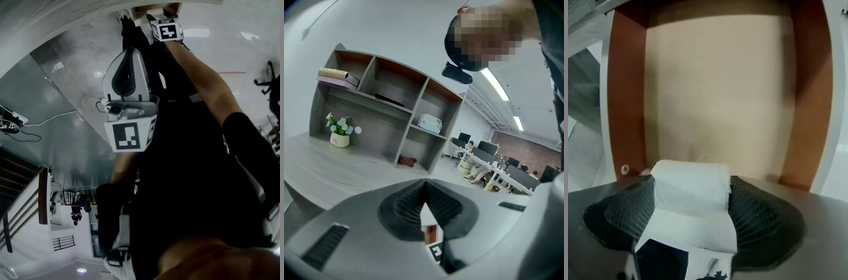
Using depth, how far is point (684, 87) from the open desk drawer at pixel (721, 87)?
Approx. 4.0 cm.
Depth to the open desk drawer at pixel (721, 87), please.
Approx. 12.1 cm.
From the camera, how far is point (736, 19)?
Approx. 9.1 cm.
